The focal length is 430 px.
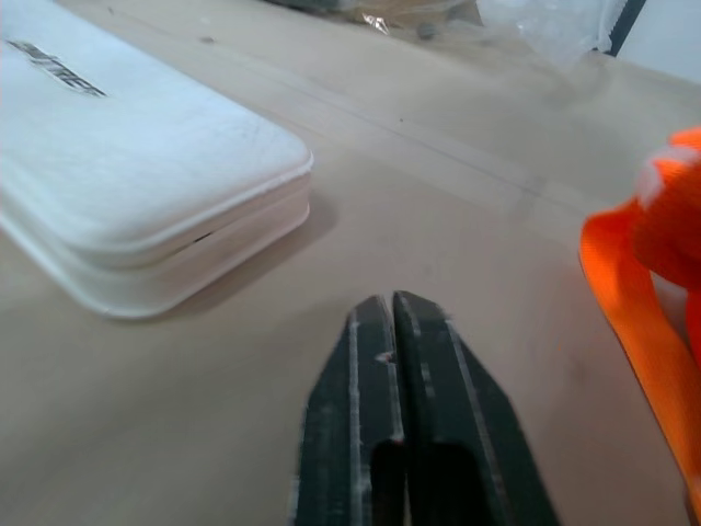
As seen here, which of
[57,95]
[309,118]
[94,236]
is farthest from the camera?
[309,118]

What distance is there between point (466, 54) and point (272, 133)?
283mm

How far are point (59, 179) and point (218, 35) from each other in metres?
0.227

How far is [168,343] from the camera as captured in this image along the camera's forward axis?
11.1 centimetres

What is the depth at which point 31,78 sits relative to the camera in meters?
0.146

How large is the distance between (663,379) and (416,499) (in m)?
0.109

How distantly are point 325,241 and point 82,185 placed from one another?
0.075 metres

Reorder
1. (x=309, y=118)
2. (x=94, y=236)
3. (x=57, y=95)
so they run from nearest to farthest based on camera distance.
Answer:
(x=94, y=236)
(x=57, y=95)
(x=309, y=118)

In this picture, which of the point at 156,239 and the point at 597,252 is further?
the point at 597,252

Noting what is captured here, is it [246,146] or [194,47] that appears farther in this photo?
[194,47]

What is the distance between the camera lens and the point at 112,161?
11.8cm

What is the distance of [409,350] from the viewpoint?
71 mm

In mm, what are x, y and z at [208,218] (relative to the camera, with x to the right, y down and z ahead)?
(-35, -11, 112)

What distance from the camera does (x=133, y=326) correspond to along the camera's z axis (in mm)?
114

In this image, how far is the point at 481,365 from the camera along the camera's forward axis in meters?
0.069

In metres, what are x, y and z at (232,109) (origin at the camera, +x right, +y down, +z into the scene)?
(-0.039, -0.054, 0.152)

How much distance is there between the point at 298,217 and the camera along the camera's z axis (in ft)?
0.490

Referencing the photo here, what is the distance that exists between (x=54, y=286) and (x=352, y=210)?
100 mm

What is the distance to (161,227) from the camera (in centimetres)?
10.4

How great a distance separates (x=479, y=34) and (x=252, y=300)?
0.348 meters

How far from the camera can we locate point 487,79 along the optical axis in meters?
0.323

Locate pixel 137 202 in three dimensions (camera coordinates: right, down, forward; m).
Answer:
(-0.051, -0.015, 0.106)
